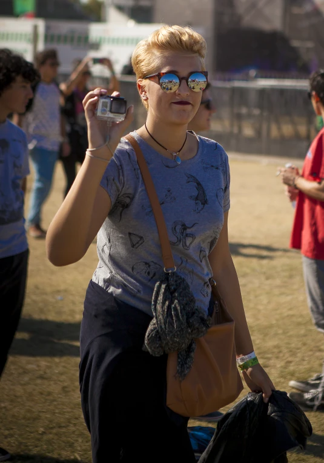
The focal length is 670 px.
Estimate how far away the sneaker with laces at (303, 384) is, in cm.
437.9
